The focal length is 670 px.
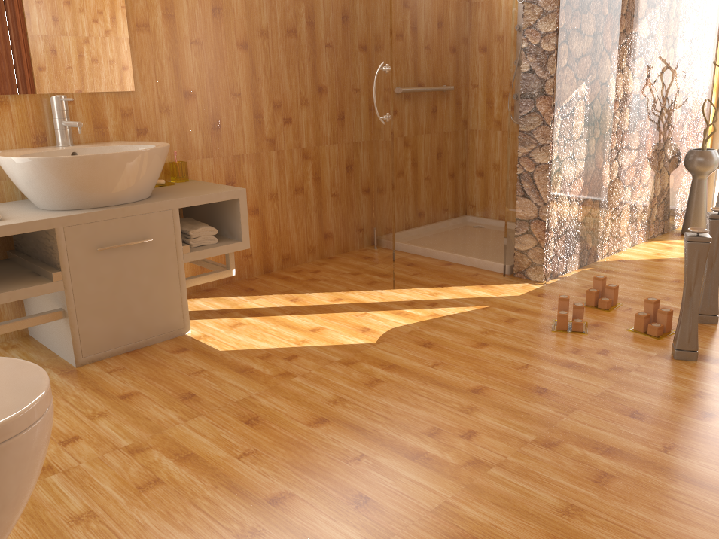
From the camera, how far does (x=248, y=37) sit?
131 inches

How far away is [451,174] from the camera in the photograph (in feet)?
15.2

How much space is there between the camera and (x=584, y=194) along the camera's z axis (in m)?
3.43

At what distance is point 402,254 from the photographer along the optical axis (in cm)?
399

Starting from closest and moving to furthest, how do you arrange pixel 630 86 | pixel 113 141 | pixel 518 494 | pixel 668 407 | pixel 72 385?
pixel 518 494, pixel 668 407, pixel 72 385, pixel 113 141, pixel 630 86

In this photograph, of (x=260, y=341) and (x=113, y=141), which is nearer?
(x=260, y=341)

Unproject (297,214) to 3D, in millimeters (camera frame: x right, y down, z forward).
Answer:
(-350, -310, 3739)

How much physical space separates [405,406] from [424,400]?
0.25 feet

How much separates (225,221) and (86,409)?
1.08 meters

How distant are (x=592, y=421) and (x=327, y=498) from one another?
0.86 metres

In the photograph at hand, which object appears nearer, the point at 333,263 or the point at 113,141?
the point at 113,141

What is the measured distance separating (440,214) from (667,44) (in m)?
1.72

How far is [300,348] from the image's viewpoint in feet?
8.58

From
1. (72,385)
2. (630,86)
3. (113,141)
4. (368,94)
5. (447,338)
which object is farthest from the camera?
(368,94)

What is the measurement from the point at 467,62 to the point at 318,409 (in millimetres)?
3161

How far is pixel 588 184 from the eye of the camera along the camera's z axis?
3.44 meters

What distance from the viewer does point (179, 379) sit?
238cm

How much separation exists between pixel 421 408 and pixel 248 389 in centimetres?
60

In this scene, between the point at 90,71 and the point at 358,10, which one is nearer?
the point at 90,71

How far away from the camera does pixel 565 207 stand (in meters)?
3.31

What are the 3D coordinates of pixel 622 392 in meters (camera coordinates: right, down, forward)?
(0.86, 0.40, 2.19)

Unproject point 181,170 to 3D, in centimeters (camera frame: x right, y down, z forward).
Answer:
(-82, -46, 309)

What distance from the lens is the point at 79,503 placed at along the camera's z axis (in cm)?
168
